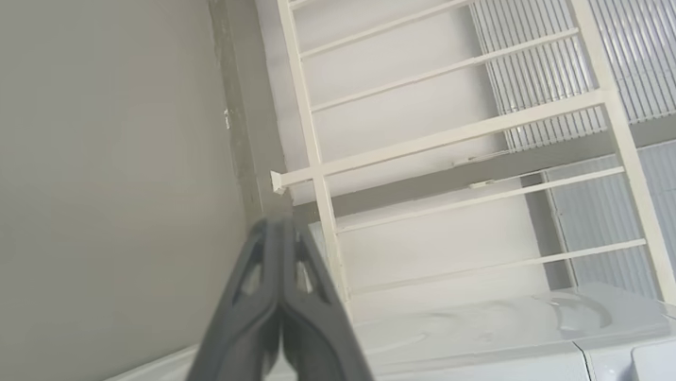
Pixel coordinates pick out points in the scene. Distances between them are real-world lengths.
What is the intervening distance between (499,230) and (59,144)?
107.7cm

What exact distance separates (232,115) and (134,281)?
1.905 ft

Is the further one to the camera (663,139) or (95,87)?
(663,139)

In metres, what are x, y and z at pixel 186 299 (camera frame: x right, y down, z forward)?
(-0.319, 0.229, 0.973)

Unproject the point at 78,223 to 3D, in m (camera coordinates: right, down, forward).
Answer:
(-0.431, 0.057, 0.738)

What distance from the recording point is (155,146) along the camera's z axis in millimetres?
973

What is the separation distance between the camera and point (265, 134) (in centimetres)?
129.2

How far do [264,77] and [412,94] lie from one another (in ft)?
1.426

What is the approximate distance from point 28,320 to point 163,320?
0.293 meters

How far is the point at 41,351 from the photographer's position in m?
0.634

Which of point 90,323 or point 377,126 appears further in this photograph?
point 377,126

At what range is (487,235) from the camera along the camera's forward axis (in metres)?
1.302

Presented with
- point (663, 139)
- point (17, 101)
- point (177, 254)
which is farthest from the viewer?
point (663, 139)

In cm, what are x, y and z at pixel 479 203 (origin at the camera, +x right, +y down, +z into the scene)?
(37.9, 3.3, 129.7)

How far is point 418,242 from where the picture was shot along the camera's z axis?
1.332m

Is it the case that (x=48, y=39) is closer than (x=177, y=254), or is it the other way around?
(x=48, y=39)

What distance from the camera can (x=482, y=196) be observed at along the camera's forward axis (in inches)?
50.85

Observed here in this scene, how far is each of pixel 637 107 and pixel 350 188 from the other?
785 millimetres

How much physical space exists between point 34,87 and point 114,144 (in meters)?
0.187

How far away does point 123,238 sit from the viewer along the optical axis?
0.829m

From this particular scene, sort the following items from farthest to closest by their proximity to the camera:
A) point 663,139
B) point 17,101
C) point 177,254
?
point 663,139, point 177,254, point 17,101

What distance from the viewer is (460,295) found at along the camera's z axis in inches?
51.89

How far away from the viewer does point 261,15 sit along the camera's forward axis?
1377 millimetres
